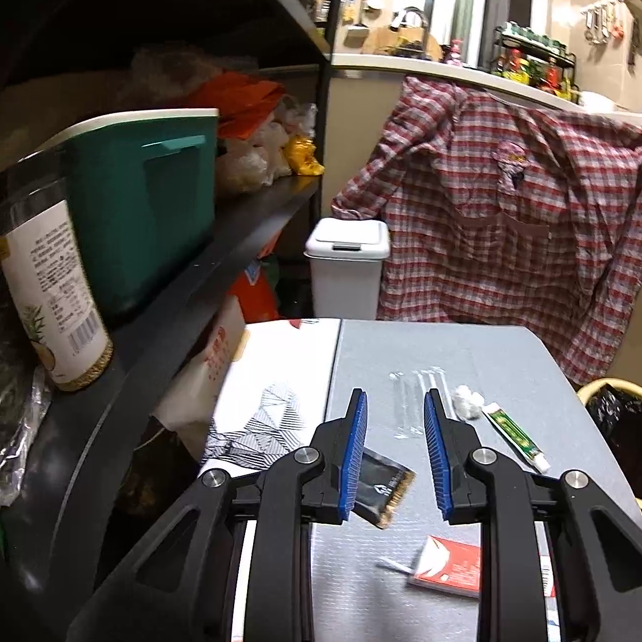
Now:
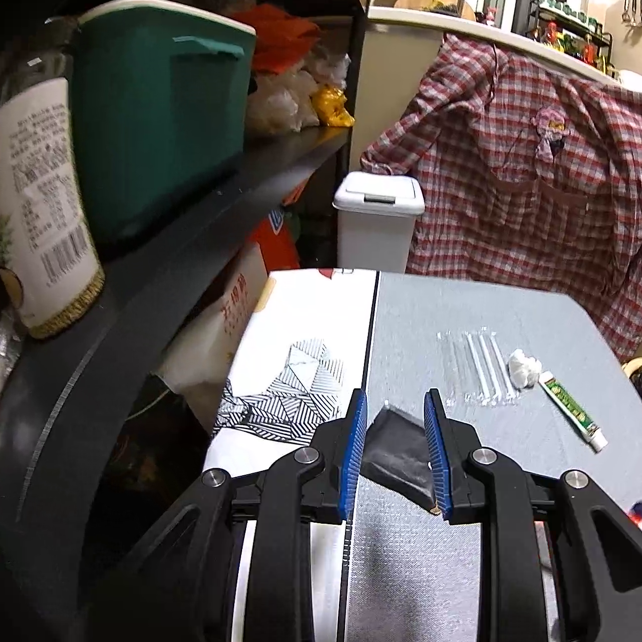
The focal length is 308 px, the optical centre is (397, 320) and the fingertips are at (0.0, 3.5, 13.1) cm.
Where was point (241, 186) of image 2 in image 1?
[214, 258]
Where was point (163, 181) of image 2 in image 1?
[151, 263]
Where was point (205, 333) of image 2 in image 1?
[192, 380]
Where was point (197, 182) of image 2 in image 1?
[177, 258]
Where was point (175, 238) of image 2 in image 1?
[164, 312]
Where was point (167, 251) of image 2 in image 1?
[159, 324]
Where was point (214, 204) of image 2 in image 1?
[193, 278]
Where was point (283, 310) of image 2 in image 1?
[258, 358]
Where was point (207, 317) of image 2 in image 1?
[193, 366]
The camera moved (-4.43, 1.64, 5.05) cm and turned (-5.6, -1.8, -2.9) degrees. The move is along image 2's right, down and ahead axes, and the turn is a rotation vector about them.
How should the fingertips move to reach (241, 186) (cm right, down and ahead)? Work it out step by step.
In image 1: (214, 258)
Lens distortion: too large to triangulate
Depth ≈ 23.0 cm
Right of the camera ≈ -13.9 cm
Down from the camera ≈ -11.9 cm
Offset = (right, down, depth) - fingertips = (-13.9, -11.9, 23.0) - (0.0, 3.5, 13.1) = (-13.9, -15.4, 9.9) cm
If I closed now, would that point be between the fingertips? no
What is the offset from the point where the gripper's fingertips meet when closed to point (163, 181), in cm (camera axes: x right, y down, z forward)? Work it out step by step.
In image 1: (151, 263)
Lens distortion: too large to triangulate
Depth ≈ 14.7 cm
Right of the camera ≈ -15.8 cm
Down from the camera ≈ -9.4 cm
Offset = (right, down, depth) - fingertips = (-15.8, -9.4, 14.7) - (0.0, 3.5, 13.1) = (-15.8, -12.9, 1.6) cm
If I closed now, would that point be between the fingertips? no
